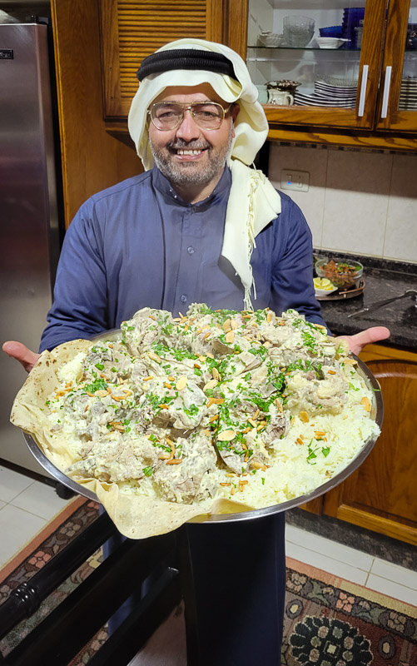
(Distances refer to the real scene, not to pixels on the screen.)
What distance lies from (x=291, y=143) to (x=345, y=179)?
31 cm

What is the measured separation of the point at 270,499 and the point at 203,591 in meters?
0.75

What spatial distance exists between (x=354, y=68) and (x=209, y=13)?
0.62 meters

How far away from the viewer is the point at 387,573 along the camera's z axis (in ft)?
7.97

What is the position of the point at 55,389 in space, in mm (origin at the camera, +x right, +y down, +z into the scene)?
(-335, 123, 1275)

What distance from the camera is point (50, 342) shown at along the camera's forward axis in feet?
5.16

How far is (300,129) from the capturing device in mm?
2414

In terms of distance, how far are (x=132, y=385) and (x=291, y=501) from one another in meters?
0.39

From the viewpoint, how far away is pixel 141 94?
171 cm

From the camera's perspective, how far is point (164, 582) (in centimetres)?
153

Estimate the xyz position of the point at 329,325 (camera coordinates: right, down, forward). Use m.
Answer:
(0.47, -0.03, 2.28)

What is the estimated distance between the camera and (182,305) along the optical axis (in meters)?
1.83

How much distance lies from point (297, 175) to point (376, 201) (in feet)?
1.33

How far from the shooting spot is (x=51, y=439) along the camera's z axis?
3.68ft

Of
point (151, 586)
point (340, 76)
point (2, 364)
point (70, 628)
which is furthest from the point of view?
point (2, 364)

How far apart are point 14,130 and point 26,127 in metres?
0.06

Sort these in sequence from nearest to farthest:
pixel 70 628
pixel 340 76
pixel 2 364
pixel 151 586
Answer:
pixel 70 628 < pixel 151 586 < pixel 340 76 < pixel 2 364

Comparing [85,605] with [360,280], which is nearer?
[85,605]

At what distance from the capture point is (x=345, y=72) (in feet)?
7.54

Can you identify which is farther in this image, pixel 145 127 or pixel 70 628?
pixel 145 127

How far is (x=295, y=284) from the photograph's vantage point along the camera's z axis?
72.6 inches

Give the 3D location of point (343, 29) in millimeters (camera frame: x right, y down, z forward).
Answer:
(520, -1170, 2252)

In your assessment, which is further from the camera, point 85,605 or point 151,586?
point 151,586
